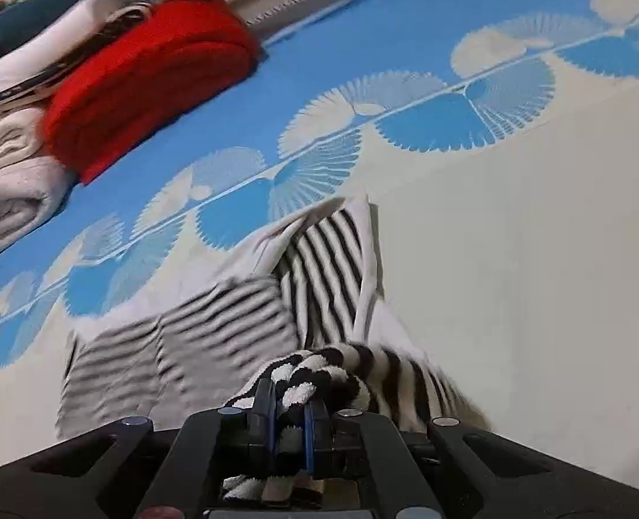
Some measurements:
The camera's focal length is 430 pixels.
The actual distance between the red blanket at pixel column 149, row 78 and the bed at pixel column 557, row 277 is close to 911 millimetres.
Of the bed at pixel column 557, row 277 and the red blanket at pixel column 149, row 78, the more remote from the camera is the red blanket.
The distance from the camera to pixel column 540, row 81 is 487 millimetres.
In this image, the depth of pixel column 522, row 368 is roughly 295 millimetres.
In the comparison between pixel column 565, row 3 and pixel column 296, row 228, the closer to the camera is pixel column 296, row 228.
The camera's distance to pixel column 257, row 8 comes out to 1231 millimetres.
Seen from the camera, pixel column 330, row 309 lies at a depth of 389 millimetres.
